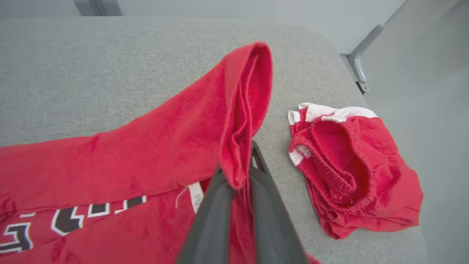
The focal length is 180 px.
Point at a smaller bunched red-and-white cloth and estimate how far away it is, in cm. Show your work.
Pixel: (351, 168)
Opposite edges: (326, 106), (383, 231)
Size in pixels = √((383 − 326)² + (231 − 106)²) = 137 px
Real size ≈ 15.7 cm
Depth = focal length × real size / size in pixels = 180 × 15.7 / 137 = 20.6 cm
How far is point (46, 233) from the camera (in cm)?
14.2
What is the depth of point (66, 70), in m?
0.21
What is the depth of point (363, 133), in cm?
21.8
